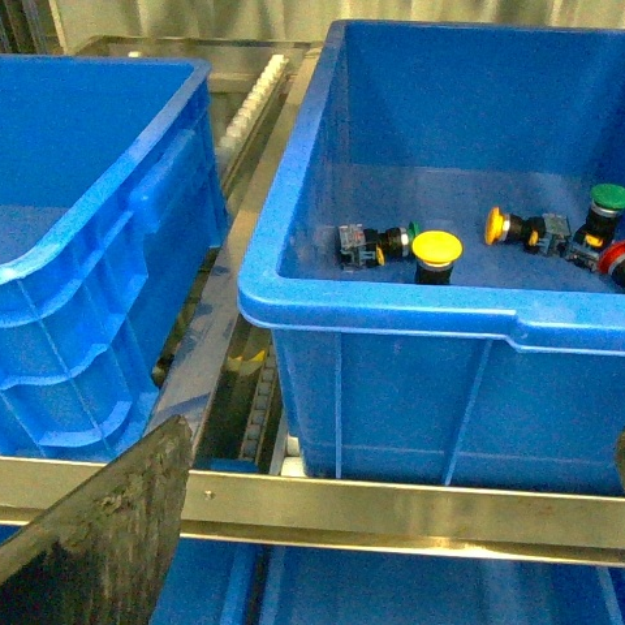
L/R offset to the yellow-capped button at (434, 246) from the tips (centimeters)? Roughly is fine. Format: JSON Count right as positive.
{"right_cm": 6}
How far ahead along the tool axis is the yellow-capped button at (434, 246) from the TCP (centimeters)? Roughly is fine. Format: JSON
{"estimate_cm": 32}
